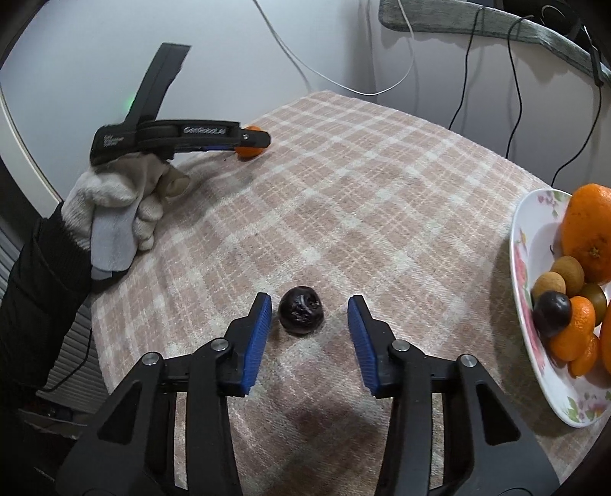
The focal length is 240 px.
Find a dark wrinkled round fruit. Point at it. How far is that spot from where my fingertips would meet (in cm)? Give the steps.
Where the fingertips would meet: pixel (309, 306), depth ≈ 12.9 cm
Dark wrinkled round fruit: pixel (301, 311), depth ≈ 11.7 cm
Ahead = object depth - fingertip depth = 11.7 - 12.9 = -1.2 cm
Right of the fingertips ≈ -0.4 cm
Down from the fingertips ≈ 0.0 cm
Total distance = √(ahead² + right² + down²) = √((-1.2)² + (-0.4)² + 0.0²) = 1.3 cm
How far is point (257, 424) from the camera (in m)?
0.09
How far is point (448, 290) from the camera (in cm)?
12.3
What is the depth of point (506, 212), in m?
0.14
